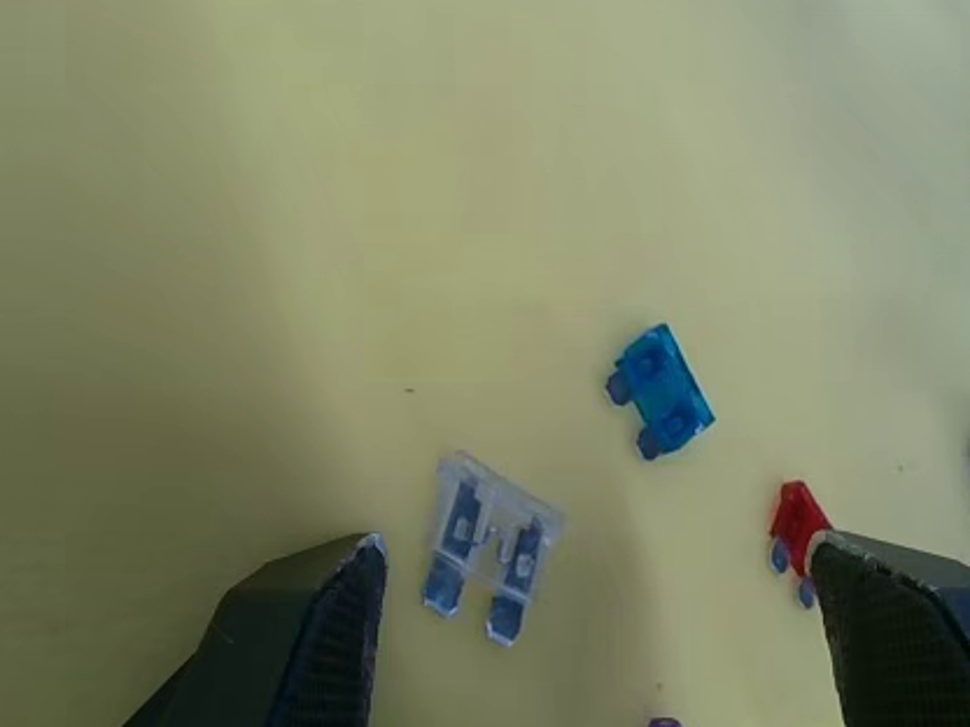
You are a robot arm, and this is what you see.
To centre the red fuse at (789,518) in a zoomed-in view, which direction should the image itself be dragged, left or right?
Left.

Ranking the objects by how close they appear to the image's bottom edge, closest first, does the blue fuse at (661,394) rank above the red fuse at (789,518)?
No.

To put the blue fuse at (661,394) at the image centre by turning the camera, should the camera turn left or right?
Right.

